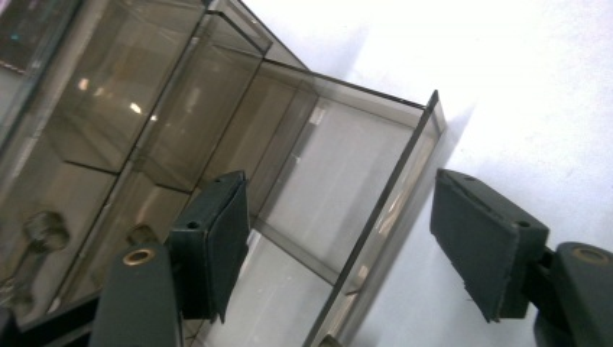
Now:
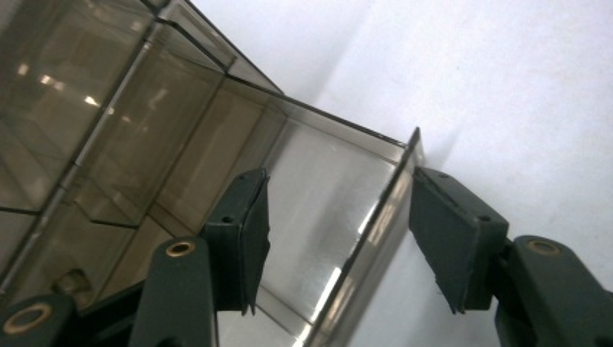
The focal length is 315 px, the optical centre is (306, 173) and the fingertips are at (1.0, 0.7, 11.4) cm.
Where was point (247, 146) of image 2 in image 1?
[282, 128]
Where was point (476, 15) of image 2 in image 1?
out of view
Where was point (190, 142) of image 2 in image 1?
[226, 131]
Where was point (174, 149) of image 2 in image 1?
[214, 137]
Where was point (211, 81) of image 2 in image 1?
[249, 68]
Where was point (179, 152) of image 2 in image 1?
[219, 139]
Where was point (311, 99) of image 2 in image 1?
[341, 76]
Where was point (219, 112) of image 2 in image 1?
[253, 102]
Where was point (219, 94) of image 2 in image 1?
[254, 82]
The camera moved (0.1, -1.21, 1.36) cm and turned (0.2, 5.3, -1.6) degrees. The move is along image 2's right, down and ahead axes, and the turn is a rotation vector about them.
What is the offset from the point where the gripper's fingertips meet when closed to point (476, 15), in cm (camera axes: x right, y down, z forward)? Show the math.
Same point in image 1: out of view, so can't triangulate
Depth by eye ≈ 12.9 cm
Right of the camera = (x - centre x) × depth / focal length = (476 - 306) × 12.9 / 315 = 7.0 cm
Down from the camera = (y - centre y) × depth / focal length = (15 - 173) × 12.9 / 315 = -6.5 cm
Offset = (right, down, depth) - fingertips = (7.0, -6.5, 12.9) - (1.0, 0.7, 11.4) = (6.0, -7.2, 1.5) cm
Between the fingers? no
